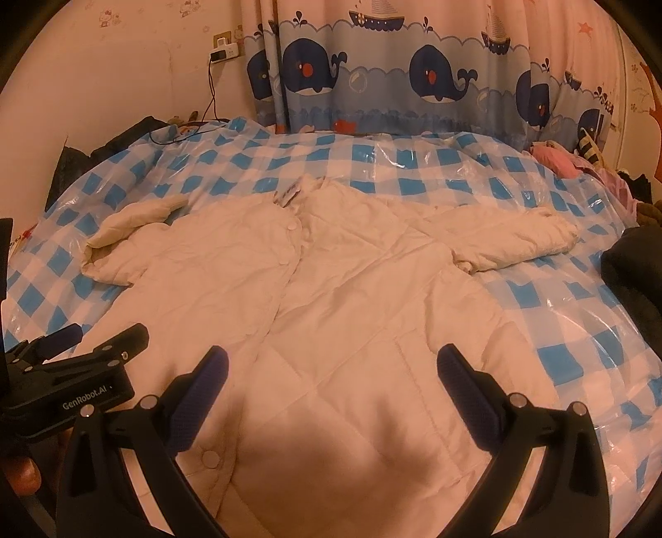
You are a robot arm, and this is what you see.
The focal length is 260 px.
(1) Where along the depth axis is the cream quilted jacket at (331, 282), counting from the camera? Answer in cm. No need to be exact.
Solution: approx. 30 centimeters
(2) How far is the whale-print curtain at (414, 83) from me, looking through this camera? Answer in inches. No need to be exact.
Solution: approx. 26 inches
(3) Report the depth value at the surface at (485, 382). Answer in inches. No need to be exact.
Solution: approx. 3 inches
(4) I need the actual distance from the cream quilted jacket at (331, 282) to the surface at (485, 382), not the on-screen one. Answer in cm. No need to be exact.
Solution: approx. 24 centimeters
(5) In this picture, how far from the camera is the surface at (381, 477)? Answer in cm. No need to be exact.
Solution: approx. 13 centimeters
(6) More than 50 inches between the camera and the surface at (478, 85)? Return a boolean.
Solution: false
